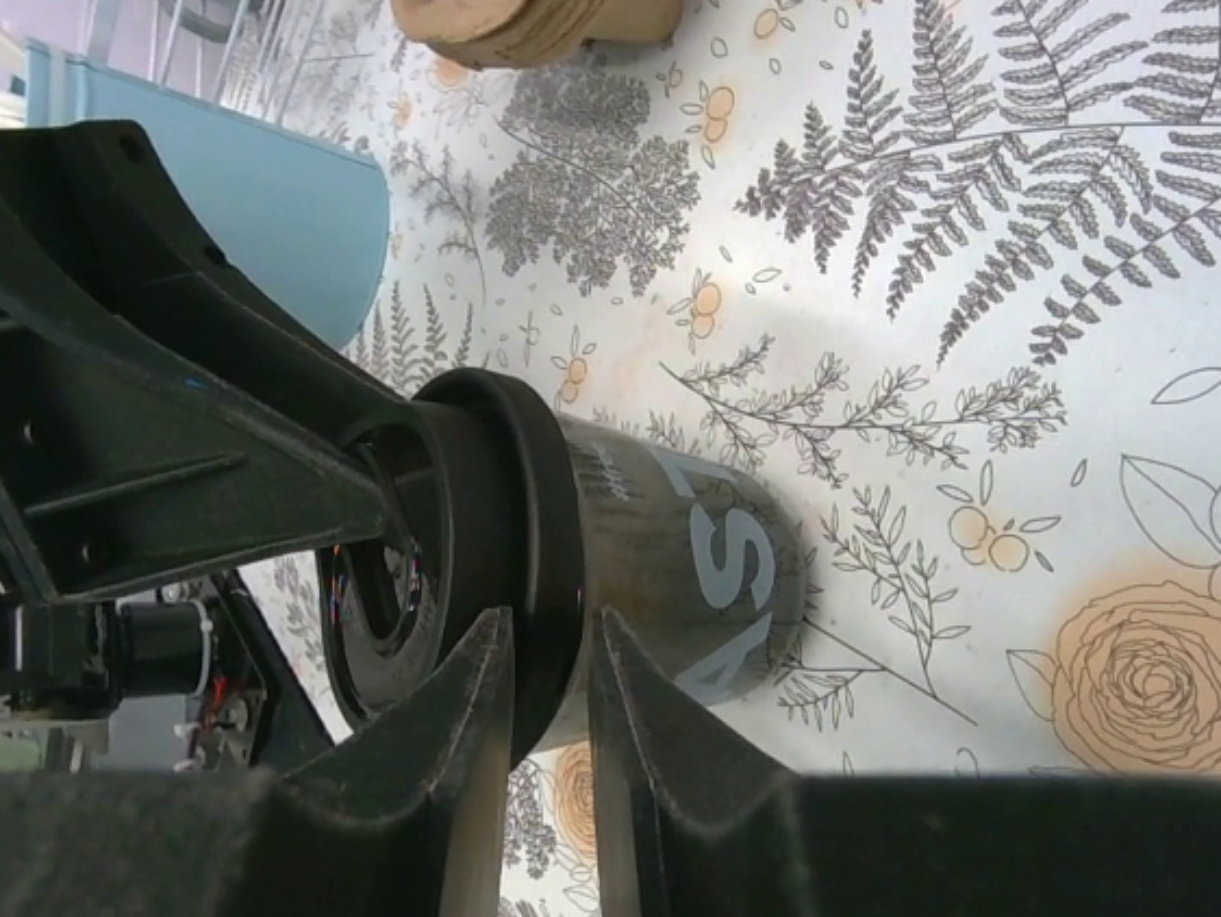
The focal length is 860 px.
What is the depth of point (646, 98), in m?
0.284
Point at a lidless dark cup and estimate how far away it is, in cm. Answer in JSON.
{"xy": [552, 518], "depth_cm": 15.5}
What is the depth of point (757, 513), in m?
0.218
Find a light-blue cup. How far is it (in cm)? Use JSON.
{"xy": [292, 205], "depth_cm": 39.8}
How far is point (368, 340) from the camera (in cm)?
43.4
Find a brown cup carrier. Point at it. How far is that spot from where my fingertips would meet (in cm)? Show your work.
Where the fingertips would meet: at (553, 628), depth ≈ 14.9 cm
Brown cup carrier: at (476, 29), depth ≈ 24.2 cm
Forward = object depth - fingertip depth = 24.2 - 14.9 = 9.3 cm
Right of the fingertips ≈ -2.3 cm
Down from the fingertips ≈ -15.9 cm
Distance = √(forward² + right² + down²) = √(9.3² + (-2.3)² + (-15.9)²) = 18.6 cm
